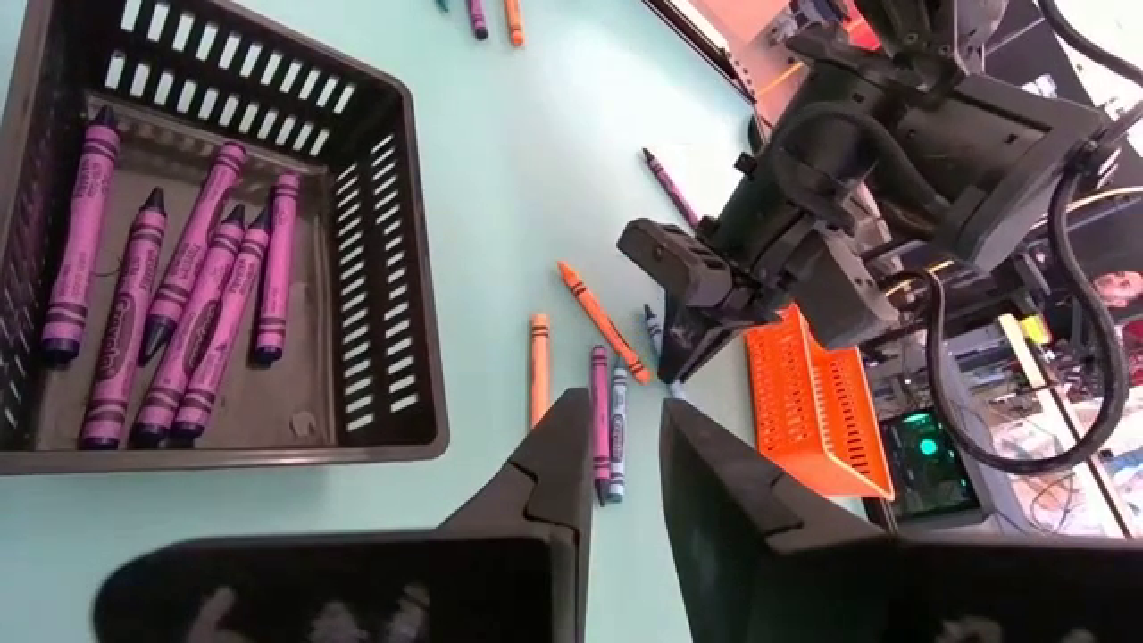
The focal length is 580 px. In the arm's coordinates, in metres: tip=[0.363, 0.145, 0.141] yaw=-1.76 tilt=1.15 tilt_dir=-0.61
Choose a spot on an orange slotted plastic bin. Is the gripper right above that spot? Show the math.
Orange slotted plastic bin: at (815, 418)
Going straight down, the gripper lands at: (324, 562)
Error right in the picture ~ 0.298 m
Error up in the picture ~ 0.138 m
Picture right, in the arm's axes = (cos(yaw), sin(yaw)) = (cos(-1.76), sin(-1.76)) = (-0.188, -0.982)
Picture up, in the arm's axes = (-sin(yaw), cos(yaw)) = (0.982, -0.188)
Move = error right * picture right + error up * picture up = 0.298 * (-0.188, -0.982) + 0.138 * (0.982, -0.188) = (0.079, -0.319) m
Goal = tip + move = (0.363, 0.145) + (0.079, -0.319) = (0.442, -0.174) m
Length of the move = sqrt(0.079**2 + (-0.319)**2) = 0.329 m
Lined up (within 0.02 m)? 0.329 >= 0.02, so no
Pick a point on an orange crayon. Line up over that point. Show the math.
Orange crayon: at (584, 297)
Going straight down, the gripper lands at: (324, 562)
Error right in the picture ~ 0.113 m
Error up in the picture ~ 0.171 m
Picture right, in the arm's axes = (cos(yaw), sin(yaw)) = (cos(-1.76), sin(-1.76)) = (-0.188, -0.982)
Picture up, in the arm's axes = (-sin(yaw), cos(yaw)) = (0.982, -0.188)
Move = error right * picture right + error up * picture up = 0.113 * (-0.188, -0.982) + 0.171 * (0.982, -0.188) = (0.147, -0.143) m
Goal = tip + move = (0.363, 0.145) + (0.147, -0.143) = (0.510, 0.002) m
Length of the move = sqrt(0.147**2 + (-0.143)**2) = 0.205 m
Lined up before moving (within 0.02 m)? 0.205 >= 0.02, so no
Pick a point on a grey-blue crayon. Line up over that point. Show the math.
Grey-blue crayon: at (656, 336)
Going straight down, the gripper lands at: (324, 562)
Error right in the picture ~ 0.182 m
Error up in the picture ~ 0.176 m
Picture right, in the arm's axes = (cos(yaw), sin(yaw)) = (cos(-1.76), sin(-1.76)) = (-0.188, -0.982)
Picture up, in the arm's axes = (-sin(yaw), cos(yaw)) = (0.982, -0.188)
Move = error right * picture right + error up * picture up = 0.182 * (-0.188, -0.982) + 0.176 * (0.982, -0.188) = (0.139, -0.212) m
Goal = tip + move = (0.363, 0.145) + (0.139, -0.212) = (0.502, -0.067) m
Length of the move = sqrt(0.139**2 + (-0.212)**2) = 0.254 m
Lined up before moving (within 0.02 m)? 0.254 >= 0.02, so no
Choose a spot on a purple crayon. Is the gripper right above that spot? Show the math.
Purple crayon: at (61, 338)
Going straight down, the gripper lands at: (324, 562)
Error right in the picture ~ -0.095 m
Error up in the picture ~ 0.042 m
Picture right, in the arm's axes = (cos(yaw), sin(yaw)) = (cos(-1.76), sin(-1.76)) = (-0.188, -0.982)
Picture up, in the arm's axes = (-sin(yaw), cos(yaw)) = (0.982, -0.188)
Move = error right * picture right + error up * picture up = -0.095 * (-0.188, -0.982) + 0.042 * (0.982, -0.188) = (0.059, 0.085) m
Goal = tip + move = (0.363, 0.145) + (0.059, 0.085) = (0.422, 0.230) m
Length of the move = sqrt(0.059**2 + 0.085**2) = 0.103 m
Lined up (within 0.02 m)? 0.103 >= 0.02, so no
